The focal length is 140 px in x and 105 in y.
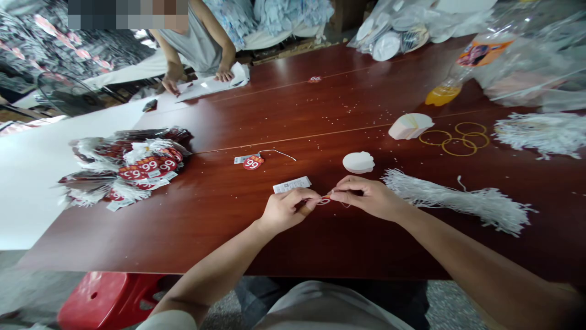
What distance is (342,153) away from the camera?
41.4 centimetres

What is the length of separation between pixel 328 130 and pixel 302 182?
10.01 inches

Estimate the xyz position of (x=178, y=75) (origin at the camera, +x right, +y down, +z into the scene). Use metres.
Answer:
(-0.779, -0.871, 1.007)

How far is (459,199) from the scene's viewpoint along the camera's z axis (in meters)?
0.287

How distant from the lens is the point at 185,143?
0.629 m

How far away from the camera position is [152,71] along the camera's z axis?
199.1 cm

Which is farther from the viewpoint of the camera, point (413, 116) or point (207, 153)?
point (207, 153)

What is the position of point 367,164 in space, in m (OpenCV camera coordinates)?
(0.193, -0.013, 0.352)

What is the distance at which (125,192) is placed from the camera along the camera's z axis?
0.516 metres

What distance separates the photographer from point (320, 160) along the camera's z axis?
1.356 feet

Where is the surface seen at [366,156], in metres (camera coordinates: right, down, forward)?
(0.193, -0.039, 0.356)

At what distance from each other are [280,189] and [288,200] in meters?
0.123

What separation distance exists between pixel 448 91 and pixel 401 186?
0.385 metres

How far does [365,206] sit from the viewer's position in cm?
24.2

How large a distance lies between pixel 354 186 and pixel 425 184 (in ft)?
0.638

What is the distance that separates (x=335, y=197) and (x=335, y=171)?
155 millimetres

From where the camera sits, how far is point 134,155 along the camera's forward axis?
0.502 m

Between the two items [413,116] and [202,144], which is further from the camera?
[202,144]

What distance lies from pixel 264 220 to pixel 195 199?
0.966 ft

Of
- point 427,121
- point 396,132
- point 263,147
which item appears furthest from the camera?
point 263,147

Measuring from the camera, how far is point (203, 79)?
99.9 centimetres

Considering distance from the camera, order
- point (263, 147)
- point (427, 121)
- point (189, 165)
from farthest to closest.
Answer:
point (189, 165)
point (263, 147)
point (427, 121)
